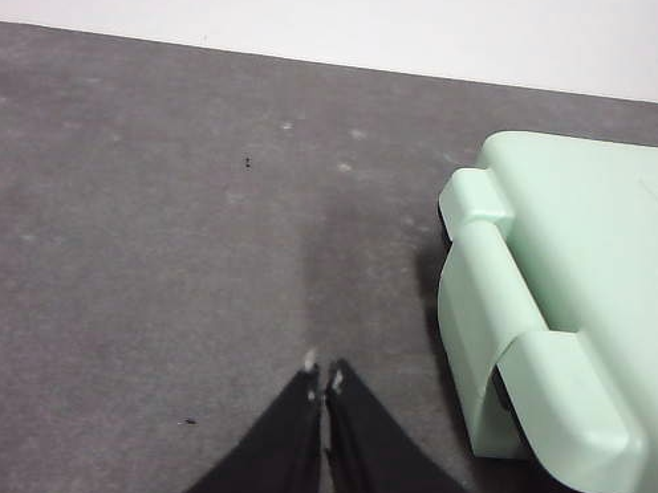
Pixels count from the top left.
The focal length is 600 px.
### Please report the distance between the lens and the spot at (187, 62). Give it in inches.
24.8

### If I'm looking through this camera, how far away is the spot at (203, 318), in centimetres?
30.6

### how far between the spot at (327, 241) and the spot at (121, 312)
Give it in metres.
0.135

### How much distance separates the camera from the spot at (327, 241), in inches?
15.0

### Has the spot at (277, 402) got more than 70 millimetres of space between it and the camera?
Yes

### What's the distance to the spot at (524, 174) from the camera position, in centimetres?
29.7

